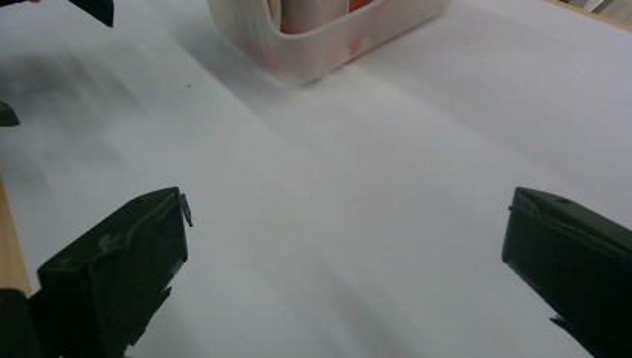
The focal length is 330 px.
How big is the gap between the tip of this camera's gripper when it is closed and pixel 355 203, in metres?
0.09

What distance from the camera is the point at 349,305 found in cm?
16.5

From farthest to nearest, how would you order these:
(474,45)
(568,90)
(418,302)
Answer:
(474,45), (568,90), (418,302)

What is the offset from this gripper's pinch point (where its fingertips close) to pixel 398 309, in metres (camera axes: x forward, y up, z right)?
(0.050, -0.059, 0.033)

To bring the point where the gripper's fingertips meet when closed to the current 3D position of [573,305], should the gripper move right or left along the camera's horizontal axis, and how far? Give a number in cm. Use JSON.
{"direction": "right", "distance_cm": 4.6}

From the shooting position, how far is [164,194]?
8.0 cm

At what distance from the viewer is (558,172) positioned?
8.28 inches

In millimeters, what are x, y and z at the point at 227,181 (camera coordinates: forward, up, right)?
(213, -2, -58)

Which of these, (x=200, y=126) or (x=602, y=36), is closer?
(x=200, y=126)

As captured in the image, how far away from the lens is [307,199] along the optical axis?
0.669ft

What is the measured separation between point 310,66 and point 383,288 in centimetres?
16.7

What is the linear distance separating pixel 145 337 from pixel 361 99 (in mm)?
210

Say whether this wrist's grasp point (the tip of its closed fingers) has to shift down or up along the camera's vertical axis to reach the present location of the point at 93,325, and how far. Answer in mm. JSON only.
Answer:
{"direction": "down", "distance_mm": 19}

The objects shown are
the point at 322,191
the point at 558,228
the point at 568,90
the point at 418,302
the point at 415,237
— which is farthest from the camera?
the point at 568,90

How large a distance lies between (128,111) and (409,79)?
0.746 feet

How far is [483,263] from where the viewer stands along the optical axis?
175 millimetres

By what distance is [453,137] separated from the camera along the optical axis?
23.0 centimetres

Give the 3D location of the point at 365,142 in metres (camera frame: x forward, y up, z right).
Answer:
(0.230, 0.026, 0.036)

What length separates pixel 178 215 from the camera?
82 mm

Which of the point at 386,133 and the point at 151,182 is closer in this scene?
the point at 151,182

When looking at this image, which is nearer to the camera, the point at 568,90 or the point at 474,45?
the point at 568,90

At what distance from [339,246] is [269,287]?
1.74 inches

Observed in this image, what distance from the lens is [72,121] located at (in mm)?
247

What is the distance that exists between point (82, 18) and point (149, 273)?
1.272ft

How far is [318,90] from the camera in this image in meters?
0.26

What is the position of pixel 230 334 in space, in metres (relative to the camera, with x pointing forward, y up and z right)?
(0.159, -0.077, -0.042)

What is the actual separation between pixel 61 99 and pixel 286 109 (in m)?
0.19
